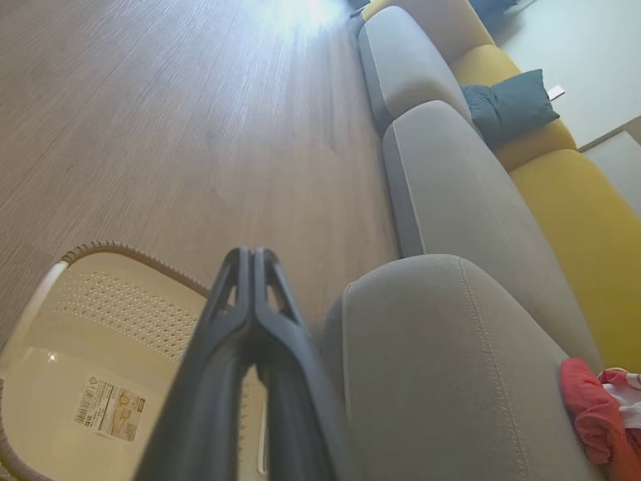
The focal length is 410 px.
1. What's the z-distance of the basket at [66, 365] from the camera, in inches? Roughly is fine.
18in
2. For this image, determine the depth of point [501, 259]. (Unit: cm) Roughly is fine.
113cm
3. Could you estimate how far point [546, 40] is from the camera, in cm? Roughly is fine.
261cm
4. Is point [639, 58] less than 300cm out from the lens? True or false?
True
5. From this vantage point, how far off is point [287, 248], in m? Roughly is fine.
0.94m
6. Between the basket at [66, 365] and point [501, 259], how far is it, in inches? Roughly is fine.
40in
